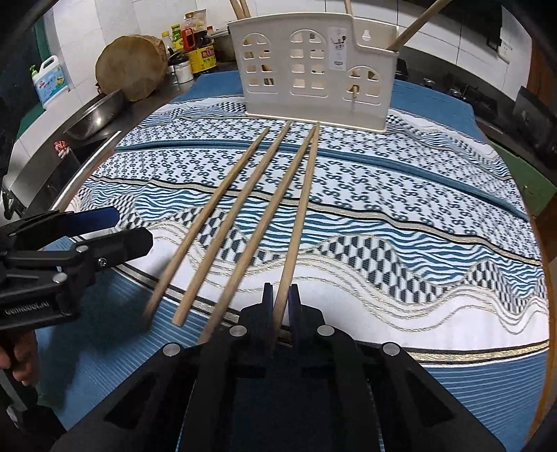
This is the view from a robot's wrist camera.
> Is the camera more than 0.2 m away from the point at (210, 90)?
Yes.
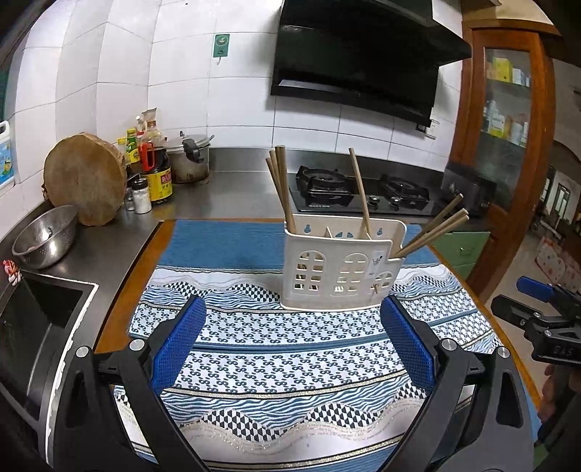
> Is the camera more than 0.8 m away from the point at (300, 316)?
No.
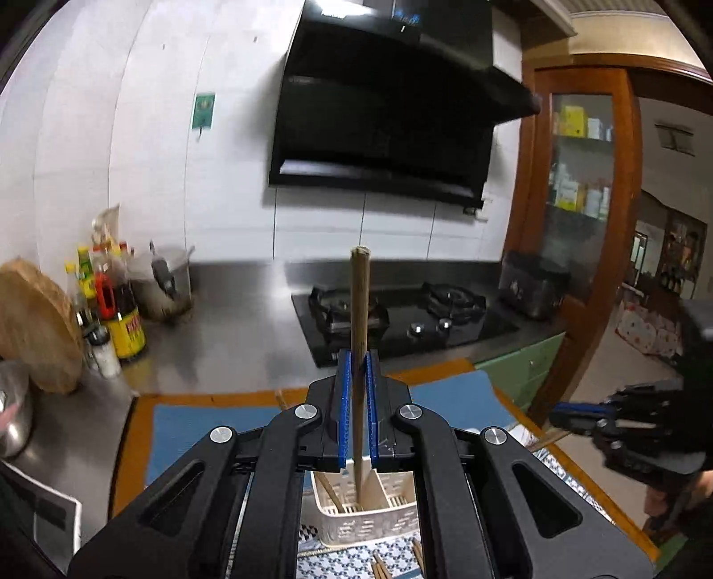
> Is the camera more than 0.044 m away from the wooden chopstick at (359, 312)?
Yes.
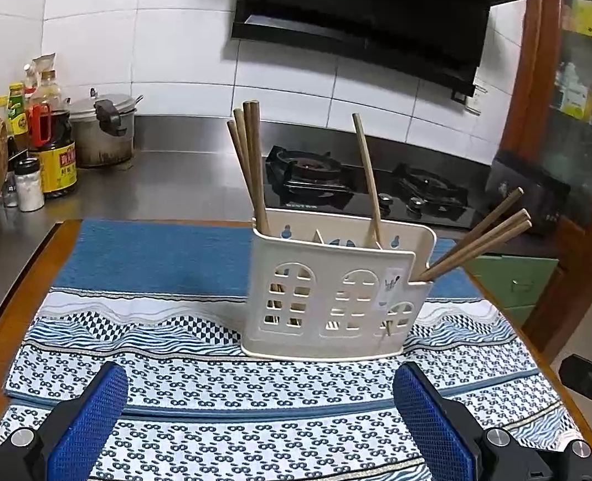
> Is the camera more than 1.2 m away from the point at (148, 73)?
No.
